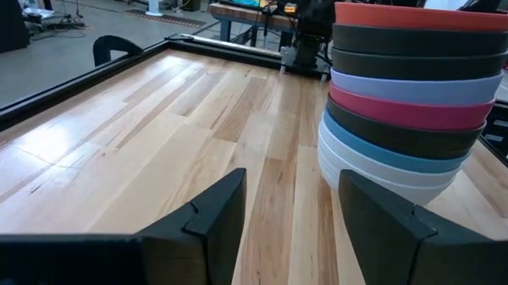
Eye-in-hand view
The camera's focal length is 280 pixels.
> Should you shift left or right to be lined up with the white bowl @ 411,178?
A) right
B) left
A) right
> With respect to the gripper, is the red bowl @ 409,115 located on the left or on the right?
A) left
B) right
B) right
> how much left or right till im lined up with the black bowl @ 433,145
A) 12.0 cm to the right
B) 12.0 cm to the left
A) 12.0 cm to the right
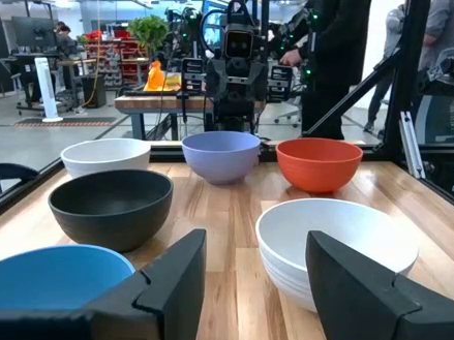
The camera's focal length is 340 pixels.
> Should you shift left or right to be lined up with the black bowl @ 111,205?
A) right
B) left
B) left
